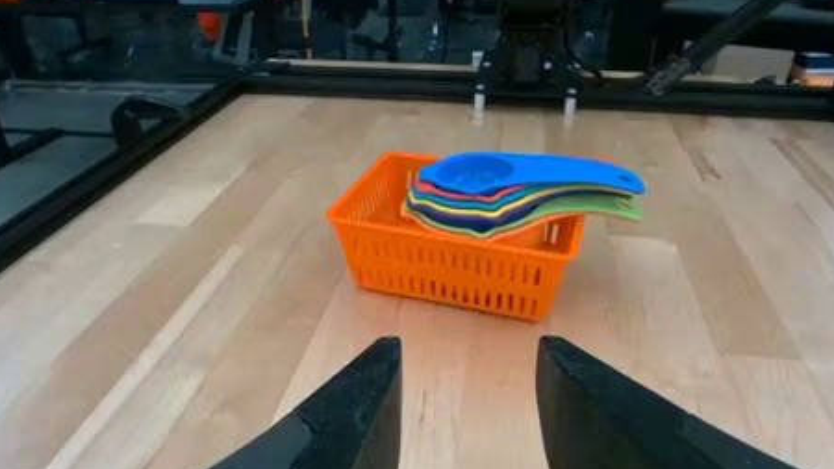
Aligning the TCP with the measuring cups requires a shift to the right.
